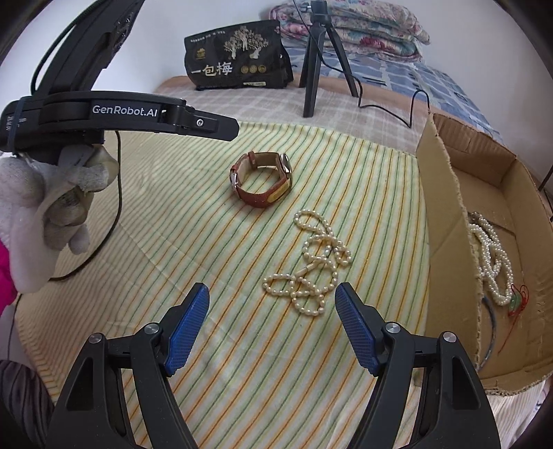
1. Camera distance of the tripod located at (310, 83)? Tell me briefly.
Estimated at 25.4 centimeters.
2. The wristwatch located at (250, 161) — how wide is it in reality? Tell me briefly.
The wristwatch located at (250, 161): about 5.4 centimeters.
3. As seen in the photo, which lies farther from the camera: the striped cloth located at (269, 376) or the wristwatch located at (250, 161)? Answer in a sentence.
My answer is the wristwatch.
